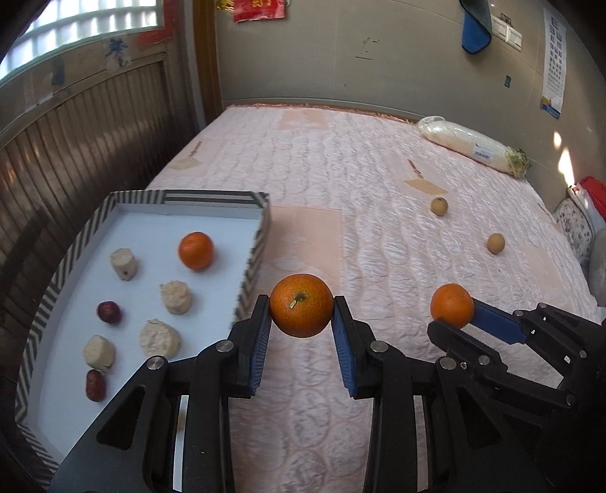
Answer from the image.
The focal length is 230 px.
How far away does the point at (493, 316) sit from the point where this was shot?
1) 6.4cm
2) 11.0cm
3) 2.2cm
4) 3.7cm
2
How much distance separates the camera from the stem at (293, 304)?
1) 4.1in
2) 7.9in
1
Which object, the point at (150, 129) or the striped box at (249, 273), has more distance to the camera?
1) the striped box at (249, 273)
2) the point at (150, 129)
2
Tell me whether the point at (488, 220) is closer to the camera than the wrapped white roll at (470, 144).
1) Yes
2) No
1
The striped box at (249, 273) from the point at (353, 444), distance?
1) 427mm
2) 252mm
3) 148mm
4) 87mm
3
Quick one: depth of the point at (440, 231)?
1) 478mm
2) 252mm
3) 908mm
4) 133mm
2
